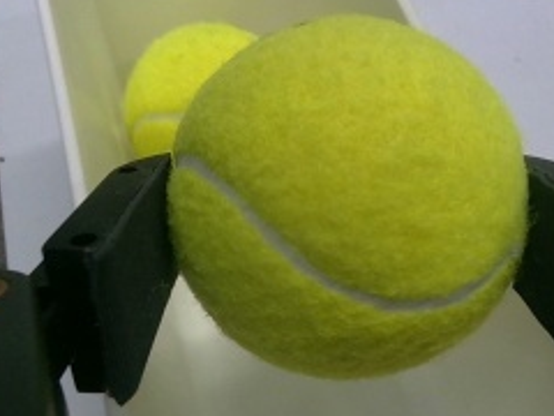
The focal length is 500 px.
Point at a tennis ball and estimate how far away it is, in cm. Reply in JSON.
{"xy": [347, 186], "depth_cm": 7.8}
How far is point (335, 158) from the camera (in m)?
0.078
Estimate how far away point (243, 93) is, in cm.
8.6
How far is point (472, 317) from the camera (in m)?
0.089
